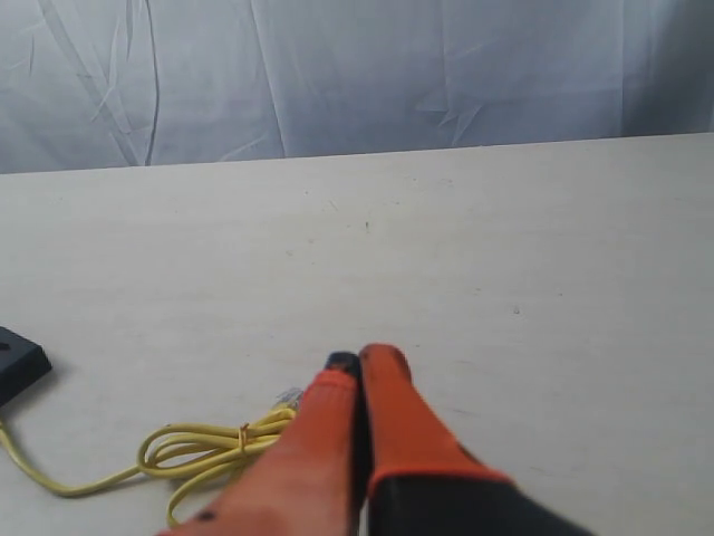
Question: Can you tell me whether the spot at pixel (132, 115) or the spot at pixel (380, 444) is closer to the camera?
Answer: The spot at pixel (380, 444).

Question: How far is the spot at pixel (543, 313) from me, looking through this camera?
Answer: Depth: 40.2 cm.

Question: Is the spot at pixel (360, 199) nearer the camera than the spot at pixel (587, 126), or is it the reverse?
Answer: That would be the spot at pixel (360, 199).

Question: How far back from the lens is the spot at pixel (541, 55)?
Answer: Depth: 69.6 cm.

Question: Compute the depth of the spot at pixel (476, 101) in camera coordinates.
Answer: Roughly 74.1 cm from the viewpoint.

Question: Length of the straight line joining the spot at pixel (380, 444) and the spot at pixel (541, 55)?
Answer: They're about 70.9 cm apart.

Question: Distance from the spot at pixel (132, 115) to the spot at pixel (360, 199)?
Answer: It comes to 45.4 cm.

